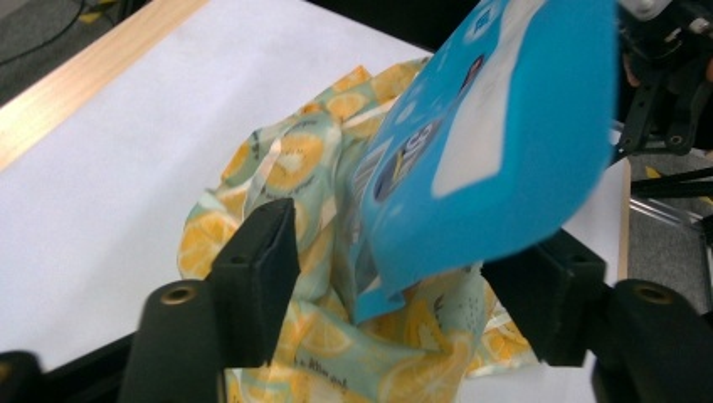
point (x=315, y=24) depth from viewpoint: 0.43 m
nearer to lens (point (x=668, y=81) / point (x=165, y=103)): point (x=668, y=81)
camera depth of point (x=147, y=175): 0.30 m
